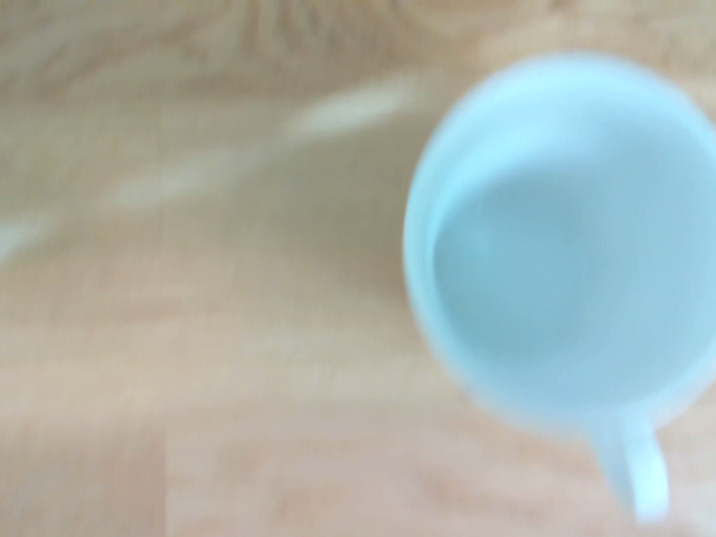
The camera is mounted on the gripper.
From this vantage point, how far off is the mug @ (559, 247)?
It's roughly 23.5 cm from the lens.

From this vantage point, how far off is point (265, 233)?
It's roughly 23.8 cm from the lens.

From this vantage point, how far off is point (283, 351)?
It's roughly 23.5 cm from the lens.

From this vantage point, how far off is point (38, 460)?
It's roughly 23.3 cm from the lens.

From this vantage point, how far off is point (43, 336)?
It's roughly 23.6 cm from the lens.

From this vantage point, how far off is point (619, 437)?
It's roughly 23.3 cm from the lens.

